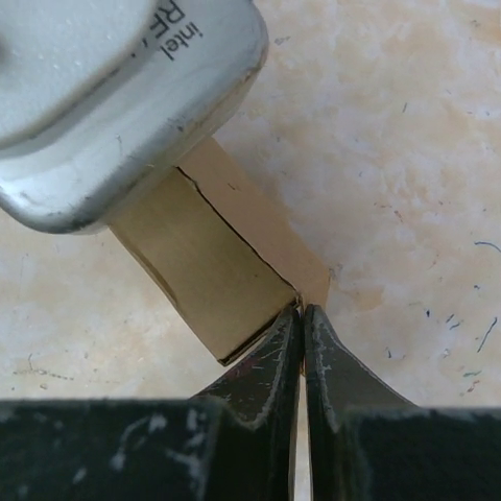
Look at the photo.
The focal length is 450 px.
Question: Tell me how far the end effector's fingertips are from the cardboard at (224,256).
Answer: Around 3.8 cm.

